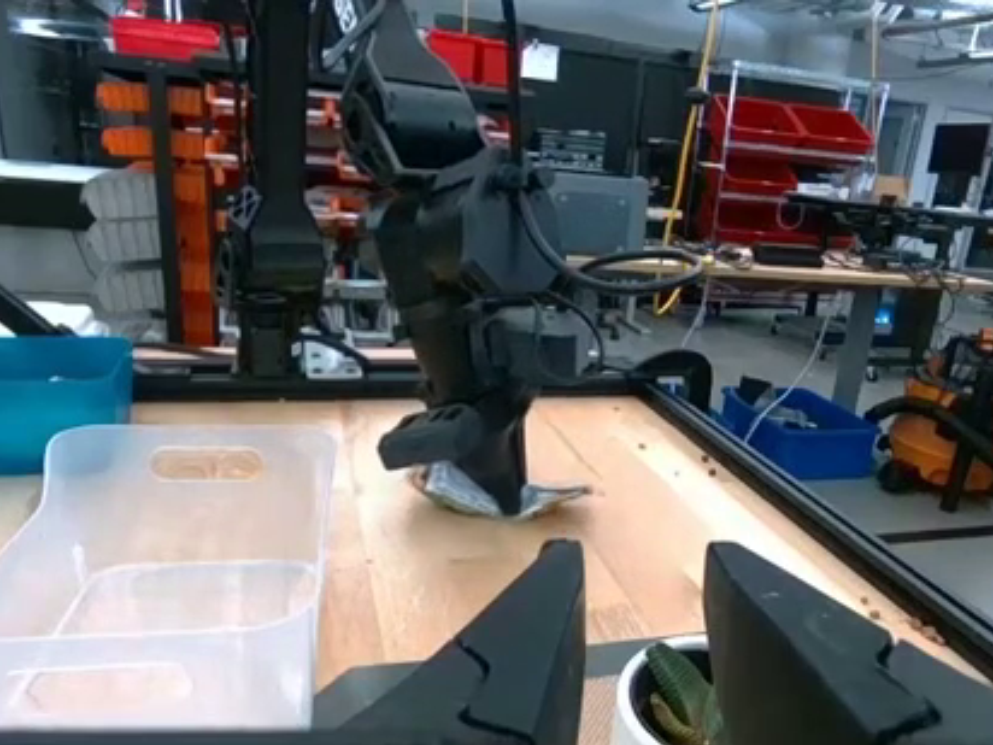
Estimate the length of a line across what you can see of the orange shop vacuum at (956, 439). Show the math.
Actual size: about 54.1 cm
Opposite edges: (946, 342), (963, 496)
Size in pixels = sqrt((963 - 946)^2 + (496 - 342)^2) = 155 px
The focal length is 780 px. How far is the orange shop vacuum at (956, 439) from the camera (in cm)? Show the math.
Depth = focal length * actual size / size in pixels = 780 * 54.1 / 155 = 272.2 cm
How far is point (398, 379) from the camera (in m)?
0.752
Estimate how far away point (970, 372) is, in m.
2.620
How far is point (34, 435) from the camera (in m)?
0.518
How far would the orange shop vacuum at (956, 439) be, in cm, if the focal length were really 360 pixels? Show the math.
Depth = focal length * actual size / size in pixels = 360 * 54.1 / 155 = 125.7 cm
